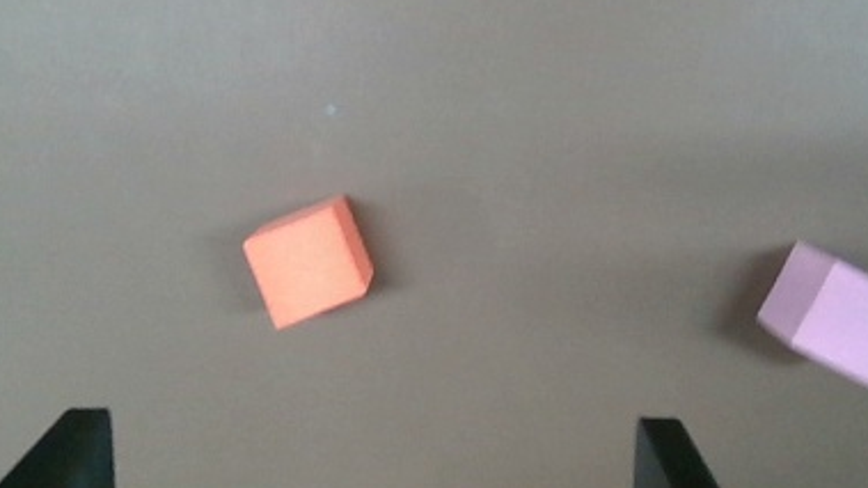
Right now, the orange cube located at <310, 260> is 41 centimetres from the gripper tips.
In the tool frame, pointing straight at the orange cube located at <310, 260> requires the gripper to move down.
